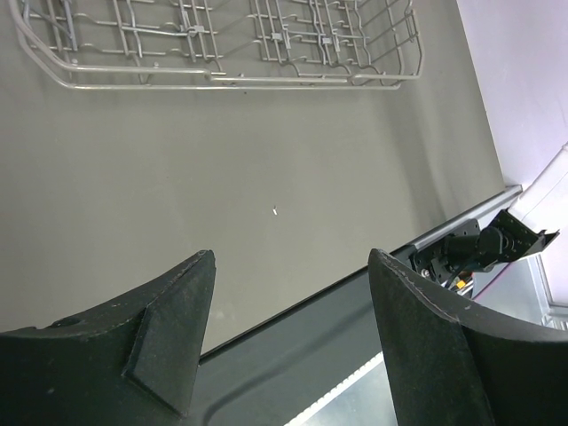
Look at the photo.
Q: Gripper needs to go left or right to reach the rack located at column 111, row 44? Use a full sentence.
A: The lateral correction needed for the rack located at column 111, row 44 is to the left.
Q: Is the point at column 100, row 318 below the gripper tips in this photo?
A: Yes.
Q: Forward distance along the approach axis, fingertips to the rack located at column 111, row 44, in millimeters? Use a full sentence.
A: To be level with the rack located at column 111, row 44, the gripper must still advance 268 millimeters.
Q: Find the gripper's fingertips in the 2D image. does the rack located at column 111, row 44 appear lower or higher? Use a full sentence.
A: In the 2D image, the rack located at column 111, row 44 appears higher than the gripper's fingertips.
